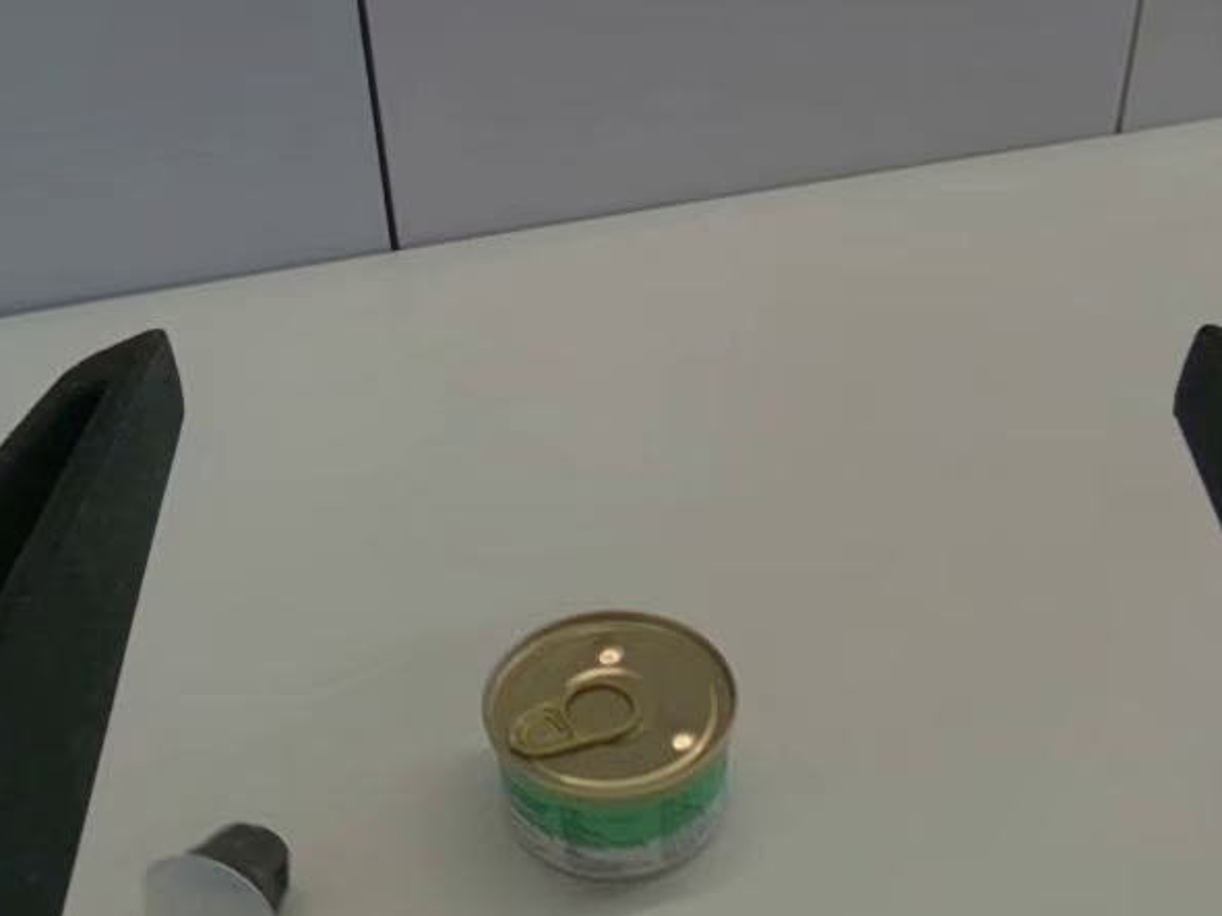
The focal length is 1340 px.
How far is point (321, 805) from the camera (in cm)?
37.4
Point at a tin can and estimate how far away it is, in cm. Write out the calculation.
Position in the image: (608, 695)
Edge pixels: (608, 613), (608, 877)
Apparent size = 877 - 613 = 264 px
Physical size ~ 7.2 cm
Depth = focal length * physical size / apparent size = 1340 * 7.2 / 264 = 36.5 cm
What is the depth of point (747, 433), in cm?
51.9
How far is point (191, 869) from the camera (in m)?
0.316
